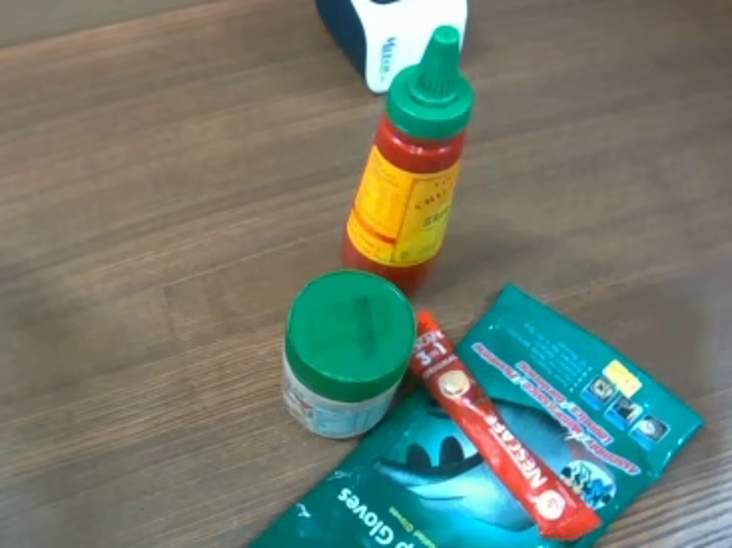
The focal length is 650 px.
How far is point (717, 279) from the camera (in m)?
0.44
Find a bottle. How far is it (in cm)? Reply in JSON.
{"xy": [393, 238], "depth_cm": 36.8}
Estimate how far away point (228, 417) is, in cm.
39.4
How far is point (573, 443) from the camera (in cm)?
37.2
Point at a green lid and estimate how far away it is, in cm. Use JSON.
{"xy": [348, 337], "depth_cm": 32.4}
